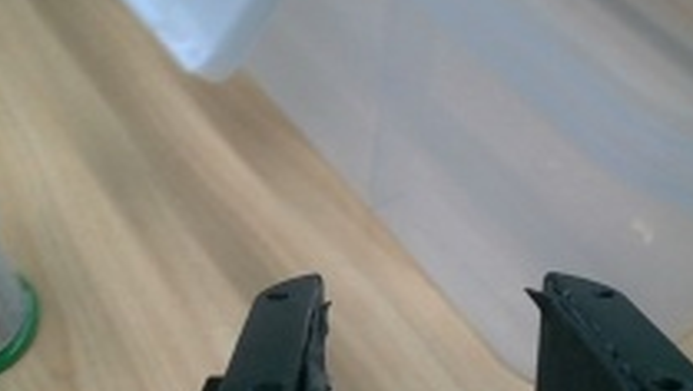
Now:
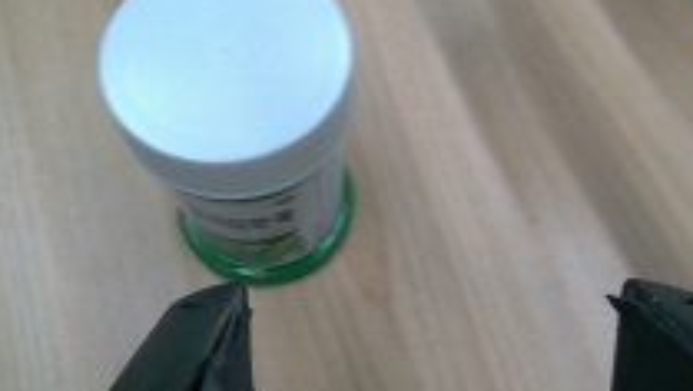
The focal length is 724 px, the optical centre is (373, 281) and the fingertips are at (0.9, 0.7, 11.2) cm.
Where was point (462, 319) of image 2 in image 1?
[133, 379]
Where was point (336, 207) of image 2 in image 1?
[15, 311]
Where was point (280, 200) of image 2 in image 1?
out of view
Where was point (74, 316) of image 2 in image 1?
out of view
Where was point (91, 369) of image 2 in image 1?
out of view
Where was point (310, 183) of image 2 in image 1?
out of view
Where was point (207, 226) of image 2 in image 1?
out of view
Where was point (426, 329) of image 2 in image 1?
out of view
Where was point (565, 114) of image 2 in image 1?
[203, 218]
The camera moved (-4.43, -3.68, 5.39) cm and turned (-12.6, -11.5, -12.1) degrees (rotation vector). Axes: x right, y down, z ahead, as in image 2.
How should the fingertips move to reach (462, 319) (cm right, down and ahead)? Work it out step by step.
Same point in image 1: (133, 379)
Lens distortion: small
Corrected for the turn = (133, 379) rotated by (12.6, 11.5, 12.1) degrees = (288, 184)
Disparity in x = 288 - 462 = -174 px
Pixels from centre = 288 - 373 = -85 px
Depth = (focal length * move right - pixels from centre * move ahead) / disparity = (724 * (-4.43) - (-85) * 5.39) / (-174) = (-3207.32 - (-458.15)) / (-174) = -2749.17 / (-174) = 15.8 cm
Right of the camera = (x - centre x) * depth / focal length = (462 - 373) * 15.8 / 724 = 1.9 cm
Down from the camera = (y - centre y) * depth / focal length = (319 - 281) * 15.8 / 724 = 0.8 cm
From the fingertips = (right, down, depth) - fingertips = (1.9, 0.8, 15.8) - (0.9, 0.7, 11.2) = (1.0, 0.1, 4.6) cm
Between the fingers? no
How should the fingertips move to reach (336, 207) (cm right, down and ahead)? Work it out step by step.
Same point in image 1: (15, 311)
Lens distortion: small
Corrected for the turn = (15, 311) rotated by (12.6, 11.5, 12.1) degrees = (193, 97)
Disparity in x = 193 - 336 = -143 px
Pixels from centre = 193 - 373 = -180 px
Depth = (focal length * move right - pixels from centre * move ahead) / disparity = (724 * (-4.43) - (-180) * 5.39) / (-143) = (-3207.32 - (-970.2)) / (-143) = -2237.12 / (-143) = 15.6 cm
Right of the camera = (x - centre x) * depth / focal length = (336 - 373) * 15.6 / 724 = -0.8 cm
Down from the camera = (y - centre y) * depth / focal length = (207 - 281) * 15.6 / 724 = -1.6 cm
From the fingertips = (right, down, depth) - fingertips = (-0.8, -1.6, 15.6) - (0.9, 0.7, 11.2) = (-1.7, -2.3, 4.4) cm
Between the fingers? no
